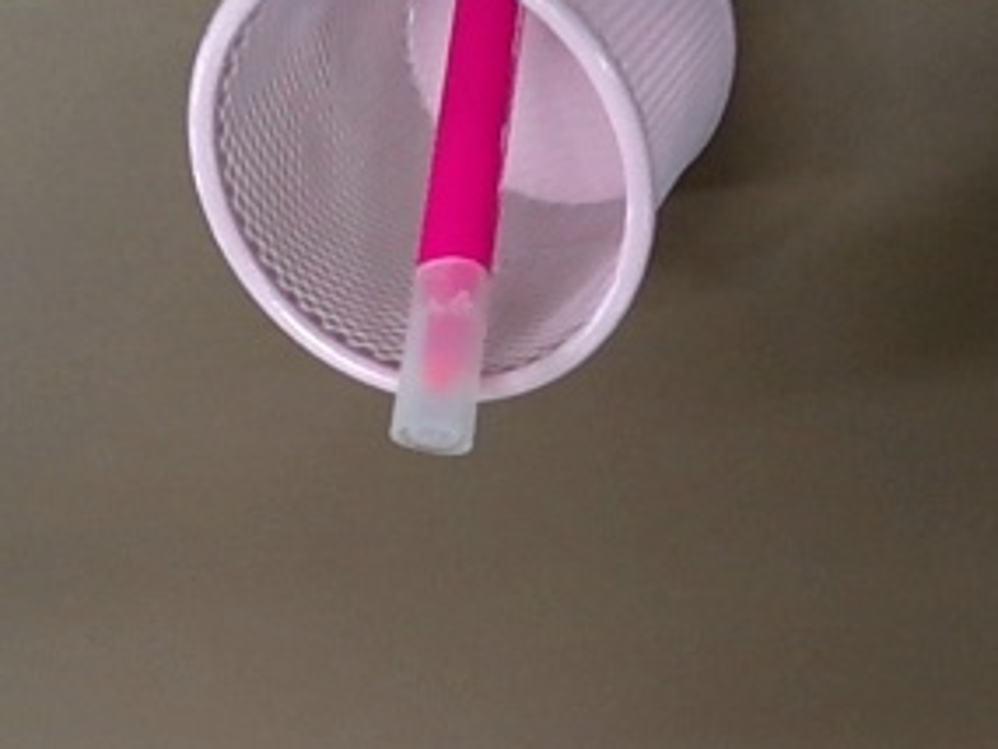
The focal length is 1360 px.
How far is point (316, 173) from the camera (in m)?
0.29
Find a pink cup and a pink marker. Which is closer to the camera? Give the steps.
Pink cup: pixel (590, 47), depth ≈ 21.4 cm
Pink marker: pixel (470, 159), depth ≈ 26.4 cm
Compare the depths: 21.4 < 26.4
Closer to the camera: pink cup
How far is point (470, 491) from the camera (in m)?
0.40
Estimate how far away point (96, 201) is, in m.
0.38
